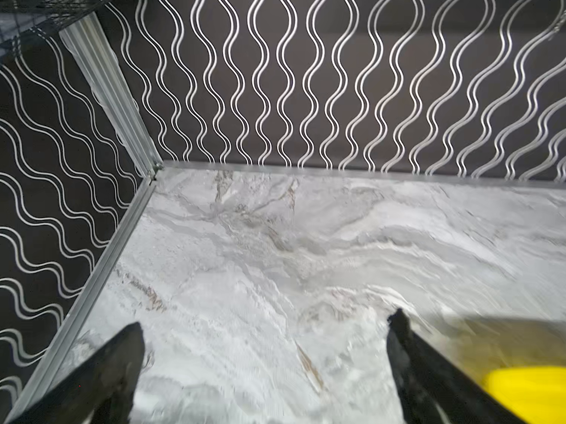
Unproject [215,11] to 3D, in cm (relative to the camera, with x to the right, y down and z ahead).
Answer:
(-9.5, -26.5, 33.7)

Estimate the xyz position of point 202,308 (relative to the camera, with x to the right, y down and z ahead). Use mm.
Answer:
(-108, 118, 331)

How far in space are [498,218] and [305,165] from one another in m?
0.322

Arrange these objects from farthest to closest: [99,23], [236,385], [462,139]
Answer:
[462,139] > [99,23] > [236,385]

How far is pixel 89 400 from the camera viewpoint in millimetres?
66

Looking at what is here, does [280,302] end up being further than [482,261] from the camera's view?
No

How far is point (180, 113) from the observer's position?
455 mm

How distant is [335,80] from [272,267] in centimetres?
28.7

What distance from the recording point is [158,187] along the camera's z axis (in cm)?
45.5

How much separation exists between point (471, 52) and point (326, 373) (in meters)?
0.433

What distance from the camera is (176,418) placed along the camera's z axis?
266 millimetres

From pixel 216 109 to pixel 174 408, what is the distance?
1.338ft

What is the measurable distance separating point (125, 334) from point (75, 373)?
0.017 metres

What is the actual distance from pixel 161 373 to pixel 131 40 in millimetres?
442

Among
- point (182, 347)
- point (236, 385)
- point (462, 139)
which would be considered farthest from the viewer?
point (462, 139)

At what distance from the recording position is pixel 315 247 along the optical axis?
1.257ft

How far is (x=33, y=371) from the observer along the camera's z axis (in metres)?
0.319

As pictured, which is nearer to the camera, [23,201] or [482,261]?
[23,201]

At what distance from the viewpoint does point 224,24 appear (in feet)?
1.142

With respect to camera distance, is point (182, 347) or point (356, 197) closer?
point (182, 347)

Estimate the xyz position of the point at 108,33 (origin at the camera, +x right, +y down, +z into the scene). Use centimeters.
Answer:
(-27.2, -25.8, 36.2)

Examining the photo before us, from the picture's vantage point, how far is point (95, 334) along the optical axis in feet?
1.022

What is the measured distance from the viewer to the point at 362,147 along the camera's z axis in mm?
475
